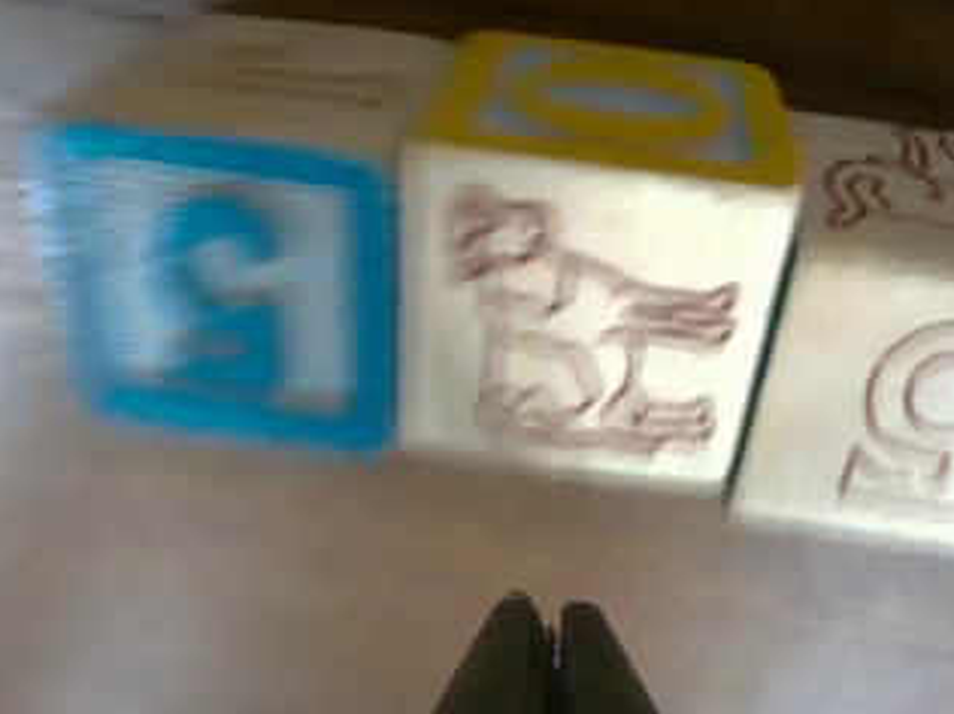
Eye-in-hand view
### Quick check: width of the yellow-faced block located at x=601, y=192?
Best guess: 2.8 cm.

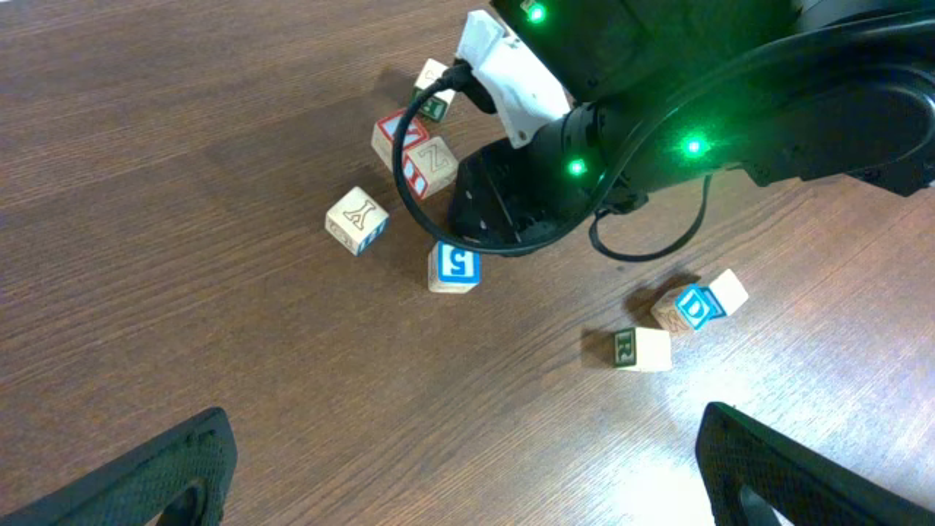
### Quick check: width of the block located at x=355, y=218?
Best guess: 3.7 cm.

